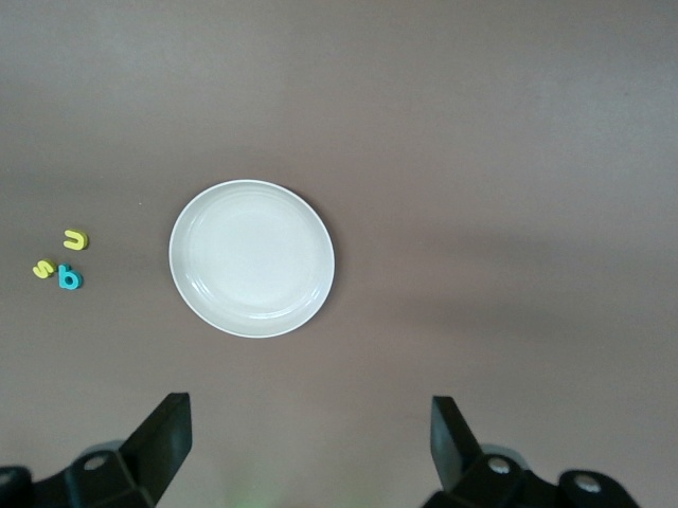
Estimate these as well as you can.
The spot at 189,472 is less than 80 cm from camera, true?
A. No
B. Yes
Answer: B.
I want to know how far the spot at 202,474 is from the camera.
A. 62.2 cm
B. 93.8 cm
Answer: A.
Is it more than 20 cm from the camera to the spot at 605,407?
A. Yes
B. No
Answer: A.
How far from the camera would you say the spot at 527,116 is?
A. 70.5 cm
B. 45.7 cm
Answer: B.
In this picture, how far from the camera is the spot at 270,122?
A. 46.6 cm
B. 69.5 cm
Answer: A.
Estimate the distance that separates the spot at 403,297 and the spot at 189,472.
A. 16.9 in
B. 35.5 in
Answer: A.
